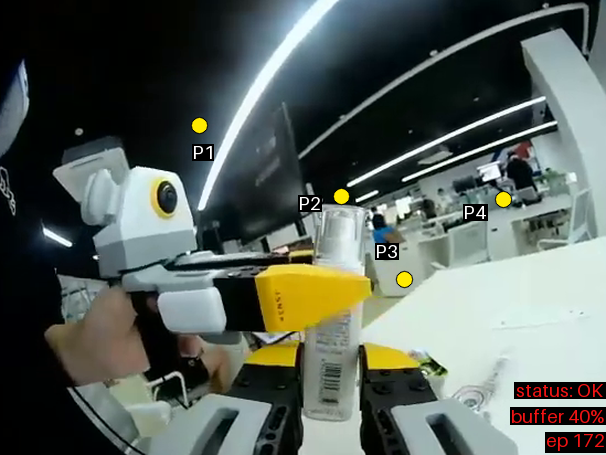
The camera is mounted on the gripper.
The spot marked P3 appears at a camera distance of 8.9 feet.
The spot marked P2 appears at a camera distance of 17.8 feet.
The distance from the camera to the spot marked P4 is 9.3 feet.
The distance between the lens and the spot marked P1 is 8.0 feet.
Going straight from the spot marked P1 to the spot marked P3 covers 10.5 feet.
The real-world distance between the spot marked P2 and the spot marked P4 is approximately 11.7 feet.
